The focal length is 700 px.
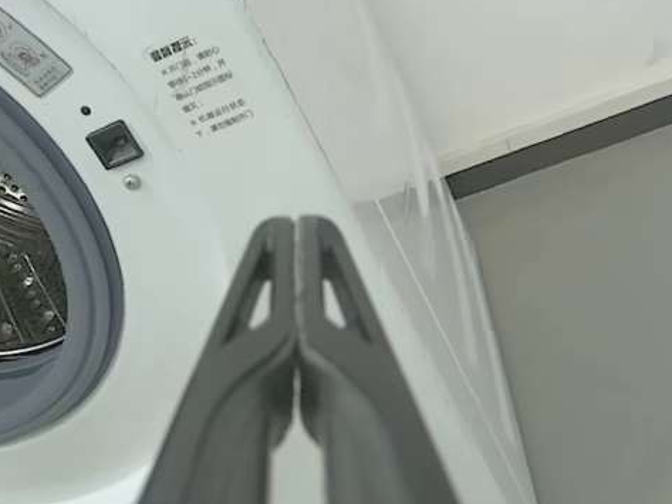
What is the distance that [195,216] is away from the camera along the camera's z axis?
1.214 ft

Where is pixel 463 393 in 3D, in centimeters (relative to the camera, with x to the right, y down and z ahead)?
(8.3, 9.3, 47.6)

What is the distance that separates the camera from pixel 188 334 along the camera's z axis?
16.67 inches

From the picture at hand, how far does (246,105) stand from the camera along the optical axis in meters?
0.314

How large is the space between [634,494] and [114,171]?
20.08 inches

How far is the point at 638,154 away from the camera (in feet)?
3.128

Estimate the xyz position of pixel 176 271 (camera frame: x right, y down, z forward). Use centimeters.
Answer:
(-9.2, 1.1, 39.8)

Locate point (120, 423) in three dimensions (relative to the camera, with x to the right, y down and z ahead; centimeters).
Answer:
(-14.9, 11.8, 48.1)

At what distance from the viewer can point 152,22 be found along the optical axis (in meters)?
0.291

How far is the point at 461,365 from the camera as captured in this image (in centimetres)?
50.2

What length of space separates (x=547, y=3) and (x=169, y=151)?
0.703 meters

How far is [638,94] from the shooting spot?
92.8cm

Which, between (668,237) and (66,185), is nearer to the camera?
(66,185)

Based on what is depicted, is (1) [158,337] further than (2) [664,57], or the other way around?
(2) [664,57]

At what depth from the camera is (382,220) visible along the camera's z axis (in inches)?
16.06

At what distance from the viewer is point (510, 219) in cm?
96.8

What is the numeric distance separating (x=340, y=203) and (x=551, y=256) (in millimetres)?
593

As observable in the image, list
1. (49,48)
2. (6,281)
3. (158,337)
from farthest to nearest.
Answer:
(6,281), (158,337), (49,48)

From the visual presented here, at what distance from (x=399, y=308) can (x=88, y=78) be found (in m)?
0.198

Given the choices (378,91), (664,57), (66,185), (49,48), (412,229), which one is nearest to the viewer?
(49,48)

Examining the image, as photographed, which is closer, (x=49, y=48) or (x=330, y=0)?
(x=49, y=48)

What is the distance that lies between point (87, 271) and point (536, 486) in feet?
1.518

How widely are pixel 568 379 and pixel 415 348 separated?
397 mm
